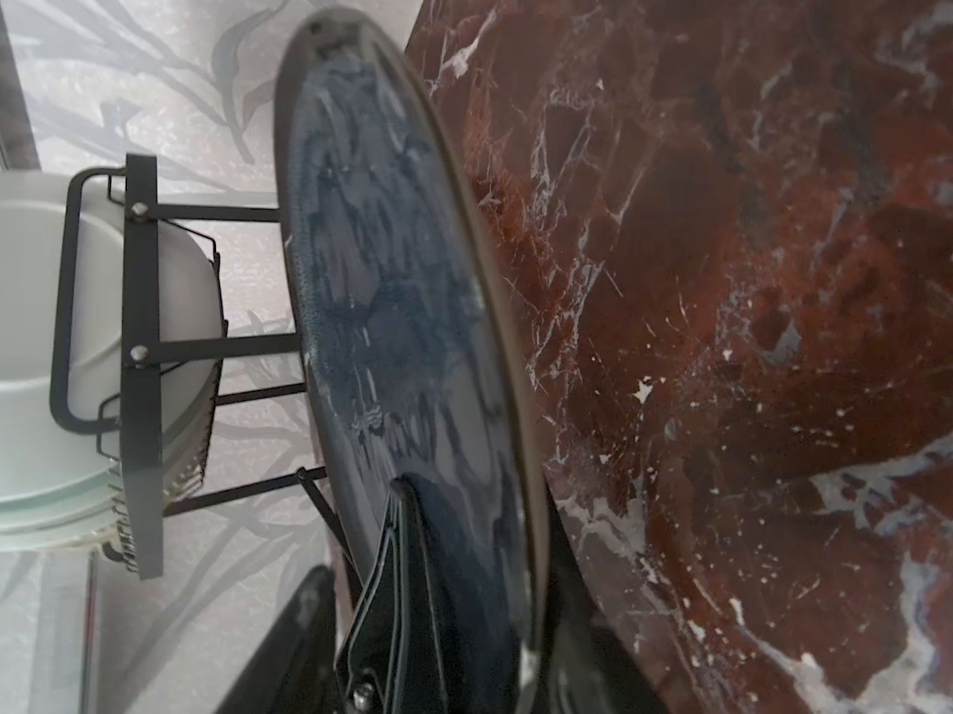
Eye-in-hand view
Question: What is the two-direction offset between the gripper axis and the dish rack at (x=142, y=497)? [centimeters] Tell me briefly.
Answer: It's 15.7 cm to the left and 11.9 cm down.

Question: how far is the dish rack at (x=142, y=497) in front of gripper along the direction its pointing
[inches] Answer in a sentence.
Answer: Measured along the approach axis, the fingertips are short of the dish rack at (x=142, y=497) by 5.2 in.

